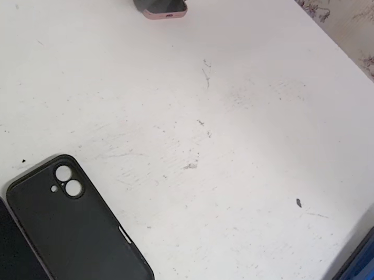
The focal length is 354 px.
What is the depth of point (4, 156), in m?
0.351
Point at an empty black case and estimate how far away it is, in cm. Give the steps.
Location: (82, 244)
Edge pixels: (45, 267), (117, 220)
Size in pixels = √((117 − 45)² + (267 − 220)²) = 86 px
Actual size ≈ 7.7 cm
Depth = focal length × actual size / size in pixels = 354 × 7.7 / 86 = 31.7 cm
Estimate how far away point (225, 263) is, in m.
0.362
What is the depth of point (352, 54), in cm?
70.4
